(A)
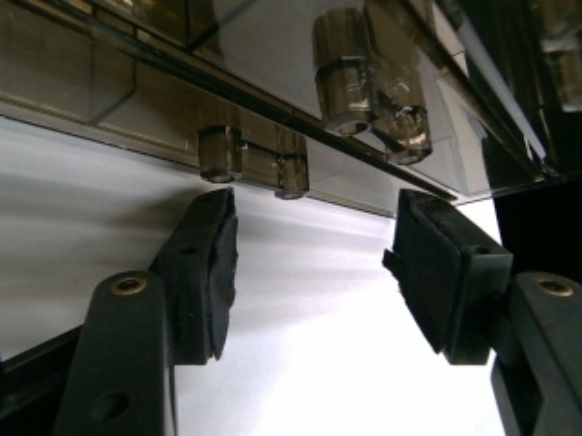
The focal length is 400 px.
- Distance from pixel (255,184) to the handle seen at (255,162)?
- The segment joining the handle seen at (255,162) and pixel (255,184) has a length of 16 mm.
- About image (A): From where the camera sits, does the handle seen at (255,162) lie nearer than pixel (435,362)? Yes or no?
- yes
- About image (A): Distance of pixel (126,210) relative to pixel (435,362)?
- Pixel (435,362) and pixel (126,210) are 179 mm apart.
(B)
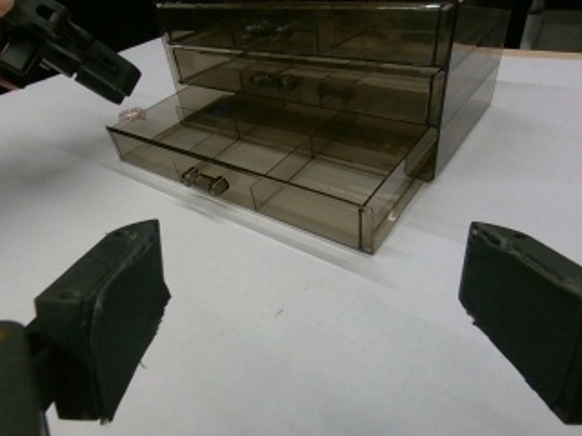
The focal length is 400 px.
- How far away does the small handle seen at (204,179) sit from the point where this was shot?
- Measured from the camera, the small handle seen at (204,179) is 258 mm away.
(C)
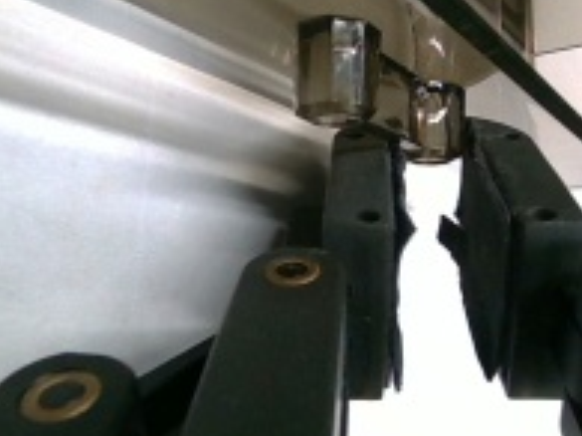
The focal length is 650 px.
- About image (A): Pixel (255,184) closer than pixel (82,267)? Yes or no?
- no
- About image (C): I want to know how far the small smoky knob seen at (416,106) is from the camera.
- Looking through the camera, the small smoky knob seen at (416,106) is about 89 mm away.
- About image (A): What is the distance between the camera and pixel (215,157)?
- Pixel (215,157) is at a depth of 78 mm.
